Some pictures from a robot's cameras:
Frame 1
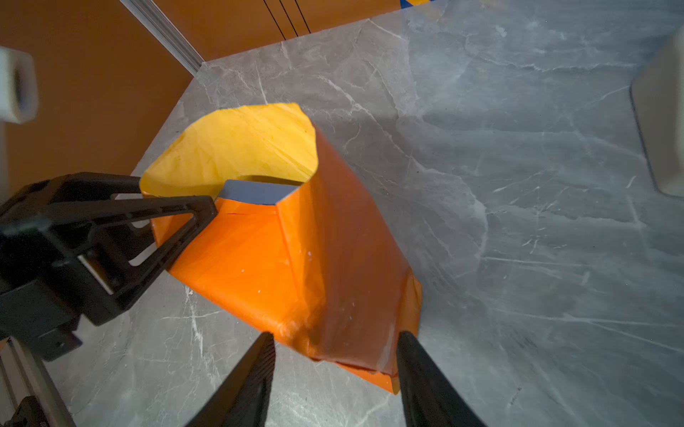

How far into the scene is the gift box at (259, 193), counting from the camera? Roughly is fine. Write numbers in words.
Seventeen centimetres.
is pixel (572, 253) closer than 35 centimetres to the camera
Yes.
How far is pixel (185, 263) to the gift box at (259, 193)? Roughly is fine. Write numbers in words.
Six centimetres.
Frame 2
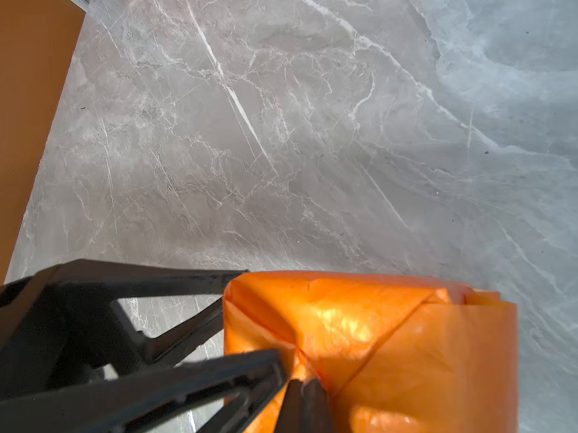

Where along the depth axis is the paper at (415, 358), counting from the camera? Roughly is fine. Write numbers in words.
Eight centimetres.
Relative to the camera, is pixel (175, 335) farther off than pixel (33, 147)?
No.
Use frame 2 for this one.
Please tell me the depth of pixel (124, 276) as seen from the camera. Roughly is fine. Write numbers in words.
Thirteen centimetres.
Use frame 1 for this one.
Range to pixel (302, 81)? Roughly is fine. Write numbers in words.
Forty-four centimetres.
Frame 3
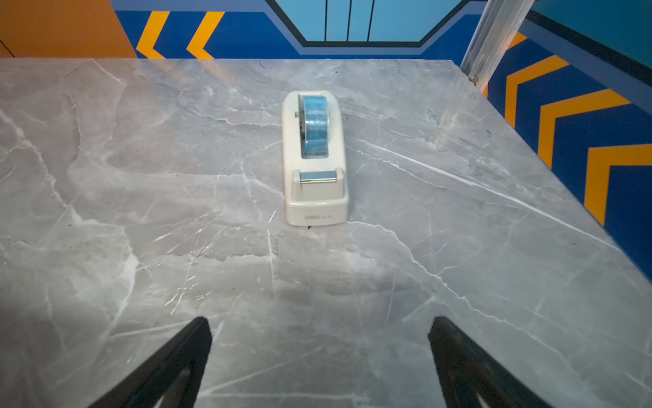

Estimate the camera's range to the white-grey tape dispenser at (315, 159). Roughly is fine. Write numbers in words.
Nineteen centimetres.
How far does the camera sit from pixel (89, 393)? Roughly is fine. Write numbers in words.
Twelve centimetres.
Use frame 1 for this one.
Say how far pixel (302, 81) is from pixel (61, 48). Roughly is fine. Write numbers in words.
Fifty-two centimetres.
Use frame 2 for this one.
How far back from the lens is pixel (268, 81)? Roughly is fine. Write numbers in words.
Thirty-one centimetres.
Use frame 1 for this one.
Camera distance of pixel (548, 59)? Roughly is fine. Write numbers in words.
Twenty-six centimetres.
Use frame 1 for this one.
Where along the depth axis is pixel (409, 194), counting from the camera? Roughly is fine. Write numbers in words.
Twenty-six centimetres.
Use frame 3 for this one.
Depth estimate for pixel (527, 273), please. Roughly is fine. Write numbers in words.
Seventeen centimetres.
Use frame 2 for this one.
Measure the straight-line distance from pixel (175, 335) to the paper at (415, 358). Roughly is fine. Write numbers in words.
Eleven centimetres.
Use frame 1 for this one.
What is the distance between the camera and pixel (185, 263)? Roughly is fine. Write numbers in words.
Sixteen centimetres.
